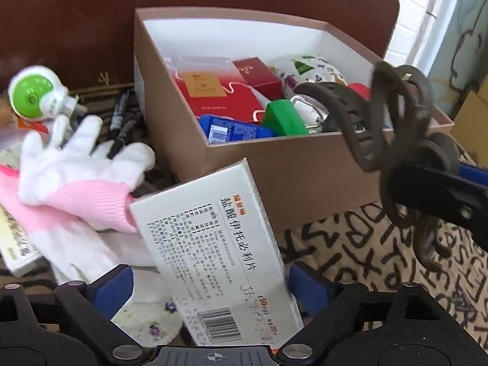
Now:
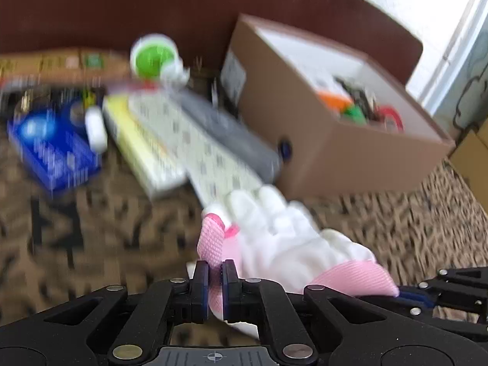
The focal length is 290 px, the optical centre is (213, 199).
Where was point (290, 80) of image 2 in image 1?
[164, 89]
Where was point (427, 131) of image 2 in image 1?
hidden
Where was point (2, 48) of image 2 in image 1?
out of view
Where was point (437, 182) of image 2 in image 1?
hidden
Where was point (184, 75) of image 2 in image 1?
[69, 105]
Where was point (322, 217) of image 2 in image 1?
hidden
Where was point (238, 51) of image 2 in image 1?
[137, 54]
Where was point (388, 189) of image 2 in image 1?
[362, 202]
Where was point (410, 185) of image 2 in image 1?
hidden
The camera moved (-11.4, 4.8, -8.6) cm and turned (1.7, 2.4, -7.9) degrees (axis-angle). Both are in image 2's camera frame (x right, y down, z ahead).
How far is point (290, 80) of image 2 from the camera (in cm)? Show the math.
Same point in image 1: (164, 89)
Lens distortion: too large to triangulate
Depth ≈ 28.3 cm
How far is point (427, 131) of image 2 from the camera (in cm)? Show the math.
Same point in image 1: hidden, so can't triangulate
Depth ≈ 38.5 cm
